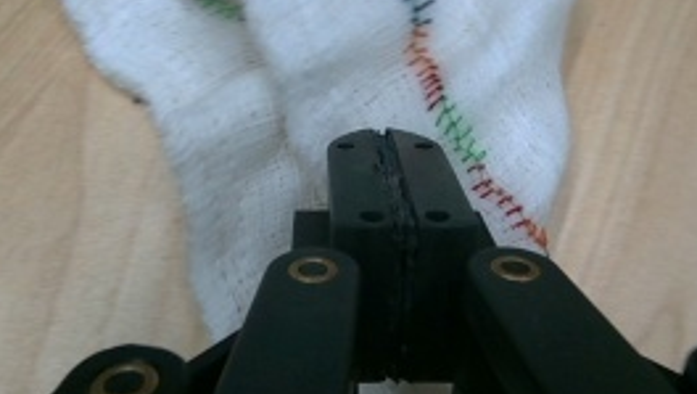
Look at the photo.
Between the surface at (67, 75) and the surface at (423, 252), what's the distance? Answer in inches. Number only.
Answer:
3.6
The surface at (423, 252) — depth? Answer in inches. Number only.
Answer:
3.1
What depth does the camera see the surface at (67, 75) at? Answer in inches. Number only.
Answer:
4.9
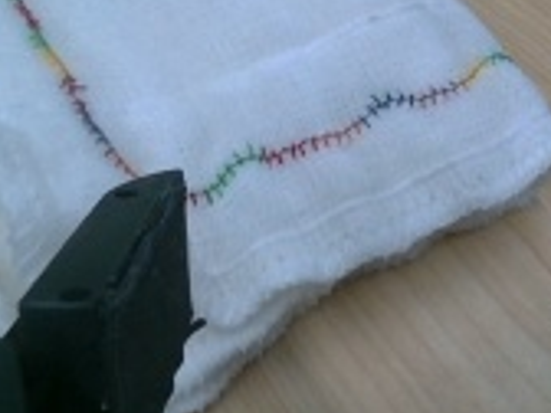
Between the cloth at (201, 70) and the surface at (532, 313), what's the distance? Answer in inches. Number only.
Answer:
3.7
The cloth at (201, 70) — depth? Answer in inches. Number only.
Answer:
6.5
What depth does the camera see the surface at (365, 299) at? Answer in inches. Number only.
Answer:
6.4
